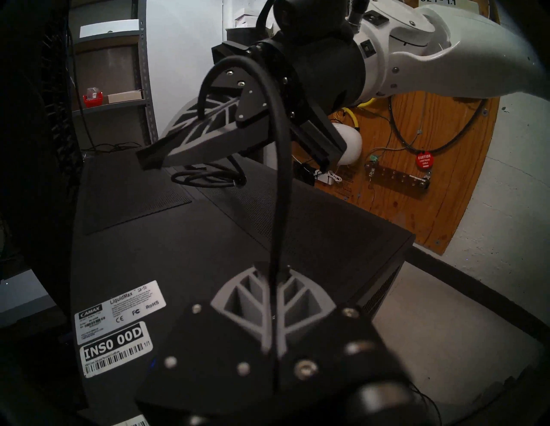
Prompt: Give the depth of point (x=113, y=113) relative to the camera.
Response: I'd say 46.9 in.

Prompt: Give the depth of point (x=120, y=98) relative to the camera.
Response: I'd say 39.8 in.

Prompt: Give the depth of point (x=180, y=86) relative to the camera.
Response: I'd say 56.1 in.

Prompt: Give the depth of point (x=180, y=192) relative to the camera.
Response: I'd say 12.0 in.

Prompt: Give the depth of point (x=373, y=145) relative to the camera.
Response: I'd say 41.6 in.

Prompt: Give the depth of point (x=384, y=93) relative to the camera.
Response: I'd say 8.0 in.

